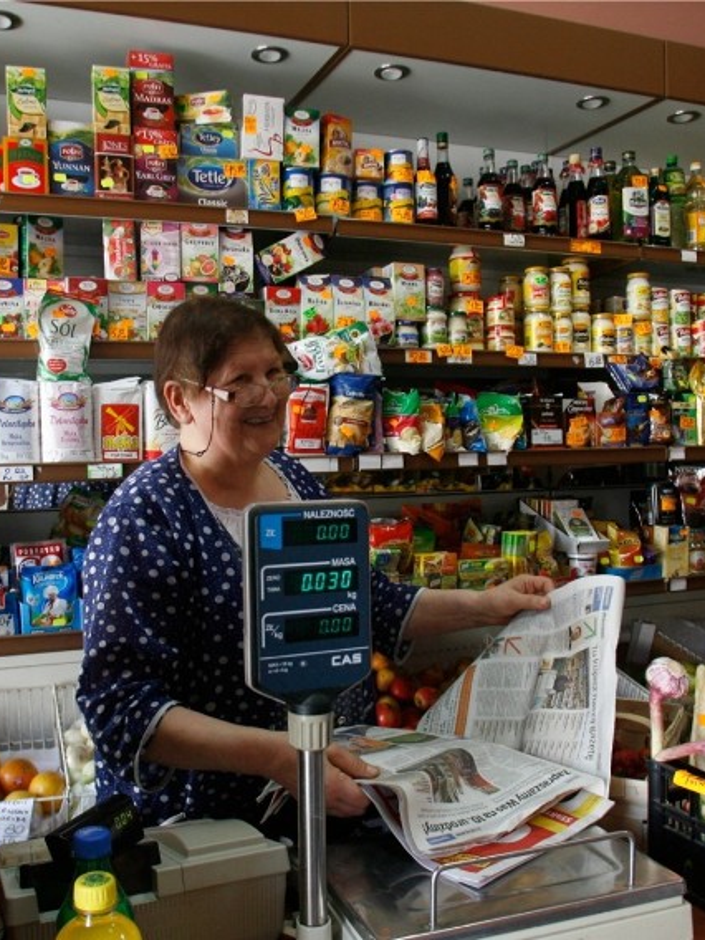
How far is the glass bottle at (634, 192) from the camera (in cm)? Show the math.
Edge pixels: (633, 151), (637, 243)
Actual size: about 34.8 cm
Size in pixels = sqrt((637 - 633)^2 + (243 - 151)^2) = 92 px
Focal length: about 860 px
Distance from the camera = focal length * actual size / size in pixels = 860 * 34.8 / 92 = 325.3 cm
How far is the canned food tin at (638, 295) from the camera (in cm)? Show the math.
Edge pixels: (638, 272), (638, 319)
Actual size: about 18.2 cm
Size in pixels = 319 - 272 = 47 px
Distance from the camera = focal length * actual size / size in pixels = 860 * 18.2 / 47 = 333.0 cm
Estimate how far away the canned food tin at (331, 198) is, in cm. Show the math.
Edge pixels: (333, 174), (333, 217)
Actual size: about 14.2 cm
Size in pixels = 217 - 174 = 43 px
Distance from the camera = focal length * actual size / size in pixels = 860 * 14.2 / 43 = 284.0 cm
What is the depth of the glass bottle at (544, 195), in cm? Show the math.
Edge pixels: (545, 155), (544, 234)
Actual size: about 29.2 cm
Size in pixels = sqrt((545 - 544)^2 + (234 - 155)^2) = 79 px
Distance from the camera = focal length * actual size / size in pixels = 860 * 29.2 / 79 = 317.9 cm
